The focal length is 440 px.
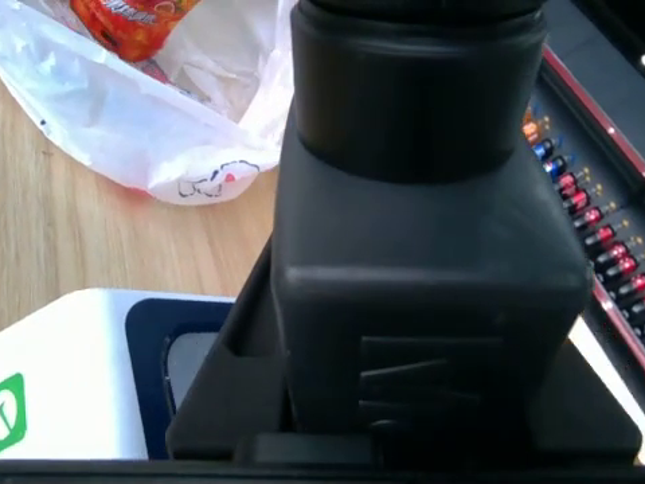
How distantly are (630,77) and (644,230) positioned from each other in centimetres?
74.6

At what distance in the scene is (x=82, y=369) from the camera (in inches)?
4.35

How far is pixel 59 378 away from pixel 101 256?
0.104 metres

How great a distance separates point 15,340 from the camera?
0.121m

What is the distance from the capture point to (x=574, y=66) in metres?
1.989

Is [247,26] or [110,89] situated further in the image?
[247,26]

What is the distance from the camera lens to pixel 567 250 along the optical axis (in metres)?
0.054

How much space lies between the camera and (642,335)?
1.500 meters

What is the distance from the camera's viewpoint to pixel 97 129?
0.218 metres

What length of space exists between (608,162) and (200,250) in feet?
6.473

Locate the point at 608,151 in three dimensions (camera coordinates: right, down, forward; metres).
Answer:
(1.190, -0.378, 1.750)

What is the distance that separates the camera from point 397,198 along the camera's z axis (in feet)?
0.199

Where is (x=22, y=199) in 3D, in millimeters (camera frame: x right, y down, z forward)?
(-124, -18, 186)

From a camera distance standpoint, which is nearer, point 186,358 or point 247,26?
point 186,358

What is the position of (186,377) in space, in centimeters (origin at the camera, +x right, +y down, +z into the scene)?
(-4.0, 4.0, 13.0)

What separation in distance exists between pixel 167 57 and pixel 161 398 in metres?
0.313

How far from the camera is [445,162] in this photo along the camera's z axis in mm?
60

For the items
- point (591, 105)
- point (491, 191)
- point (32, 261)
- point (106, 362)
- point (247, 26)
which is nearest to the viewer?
point (491, 191)

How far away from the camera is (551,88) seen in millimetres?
1948

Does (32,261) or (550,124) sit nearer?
(32,261)

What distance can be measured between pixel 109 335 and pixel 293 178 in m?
0.082

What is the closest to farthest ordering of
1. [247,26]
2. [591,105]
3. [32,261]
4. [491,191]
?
[491,191], [32,261], [247,26], [591,105]

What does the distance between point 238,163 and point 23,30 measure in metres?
0.120
